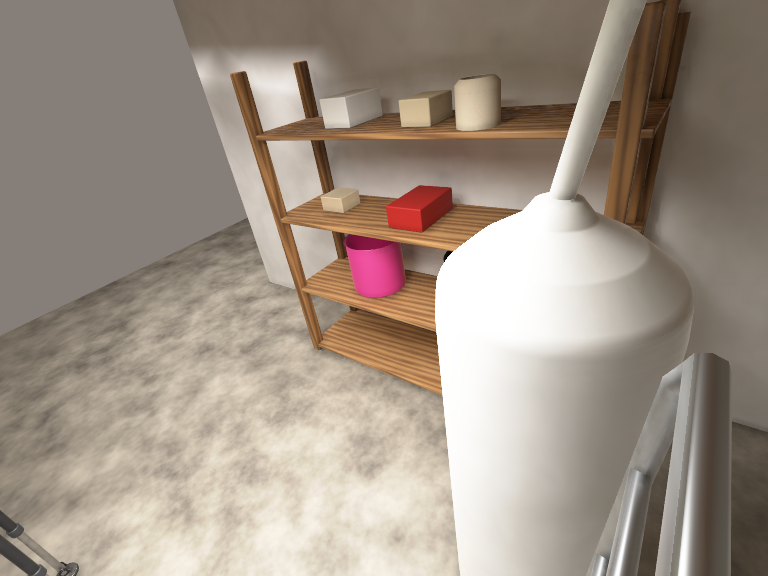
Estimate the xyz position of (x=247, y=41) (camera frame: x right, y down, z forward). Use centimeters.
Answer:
(-95.9, -173.1, 277.8)

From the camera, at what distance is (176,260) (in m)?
5.194

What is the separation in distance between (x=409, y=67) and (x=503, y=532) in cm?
220.2

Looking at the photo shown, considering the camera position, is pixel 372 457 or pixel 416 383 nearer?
pixel 372 457

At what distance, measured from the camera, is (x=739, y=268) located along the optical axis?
1775 millimetres

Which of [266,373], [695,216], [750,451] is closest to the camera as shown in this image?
[695,216]

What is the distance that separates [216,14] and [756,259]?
138.99 inches

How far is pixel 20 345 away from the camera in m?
3.920

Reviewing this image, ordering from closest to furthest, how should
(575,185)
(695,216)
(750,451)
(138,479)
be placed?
(575,185) < (695,216) < (750,451) < (138,479)

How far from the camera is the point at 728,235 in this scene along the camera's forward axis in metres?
1.737

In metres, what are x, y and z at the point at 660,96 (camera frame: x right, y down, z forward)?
(1.078, -0.747, 1.542)

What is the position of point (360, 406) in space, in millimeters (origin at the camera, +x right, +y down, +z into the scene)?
(-155, 782, 2610)

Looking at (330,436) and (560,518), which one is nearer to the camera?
(560,518)

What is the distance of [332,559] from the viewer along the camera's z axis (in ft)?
6.049

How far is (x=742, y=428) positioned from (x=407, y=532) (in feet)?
6.063

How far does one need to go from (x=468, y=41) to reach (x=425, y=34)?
0.247 meters

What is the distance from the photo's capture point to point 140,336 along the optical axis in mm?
3738

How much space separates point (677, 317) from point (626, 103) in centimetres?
82.4

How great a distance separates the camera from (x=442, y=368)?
1.023 meters

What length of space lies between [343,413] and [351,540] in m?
0.792

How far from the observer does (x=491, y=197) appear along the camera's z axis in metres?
2.298

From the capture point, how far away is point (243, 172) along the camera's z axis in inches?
140.89
